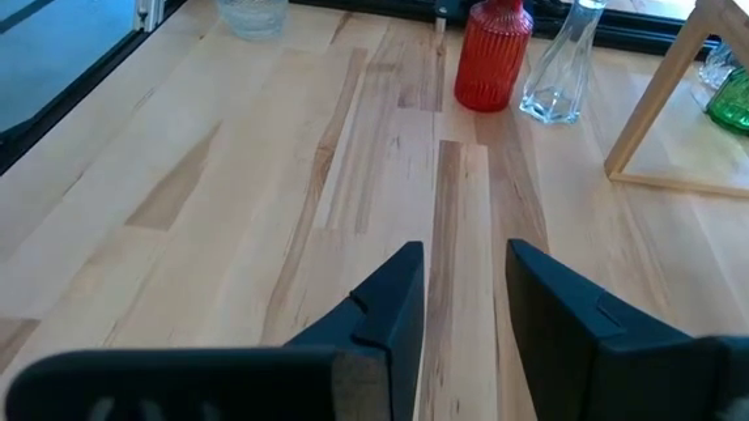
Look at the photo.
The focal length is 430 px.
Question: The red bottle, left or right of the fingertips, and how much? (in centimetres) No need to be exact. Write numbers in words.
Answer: right by five centimetres

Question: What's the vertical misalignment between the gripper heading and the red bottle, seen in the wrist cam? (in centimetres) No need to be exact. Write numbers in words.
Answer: up by five centimetres

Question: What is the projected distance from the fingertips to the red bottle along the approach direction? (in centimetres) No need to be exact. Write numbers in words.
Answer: thirty centimetres

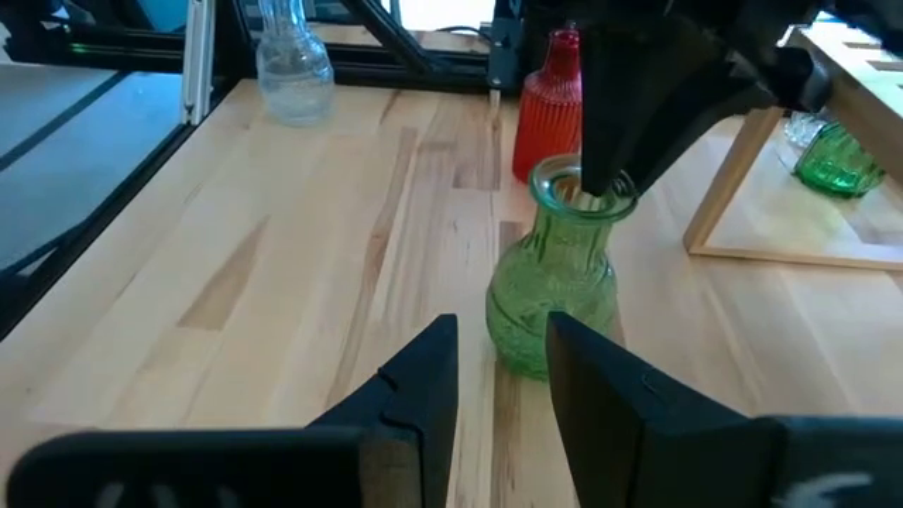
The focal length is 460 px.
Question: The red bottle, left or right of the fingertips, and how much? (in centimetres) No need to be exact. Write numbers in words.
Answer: right by six centimetres

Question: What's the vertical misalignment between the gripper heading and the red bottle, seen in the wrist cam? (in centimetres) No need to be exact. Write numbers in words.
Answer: up by one centimetre

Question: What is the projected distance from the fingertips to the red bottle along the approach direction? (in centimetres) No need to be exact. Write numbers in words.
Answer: thirty-one centimetres

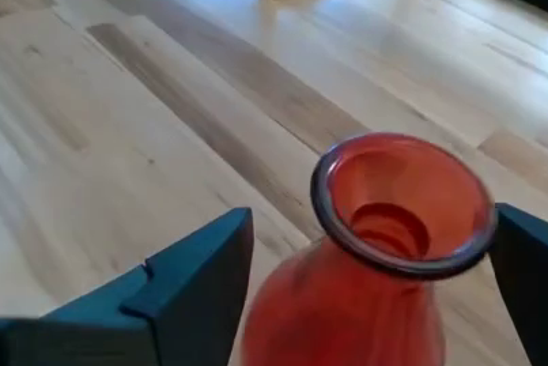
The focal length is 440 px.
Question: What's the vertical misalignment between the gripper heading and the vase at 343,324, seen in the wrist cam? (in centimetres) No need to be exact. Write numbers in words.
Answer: down by one centimetre

